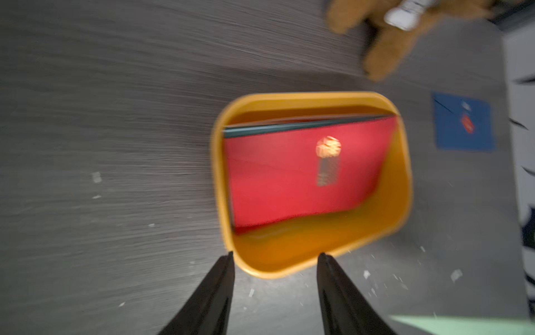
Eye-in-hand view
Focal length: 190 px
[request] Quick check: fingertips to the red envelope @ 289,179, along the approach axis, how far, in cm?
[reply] 11.1 centimeters
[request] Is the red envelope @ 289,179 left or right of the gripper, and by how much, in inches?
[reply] 0.8 inches to the right
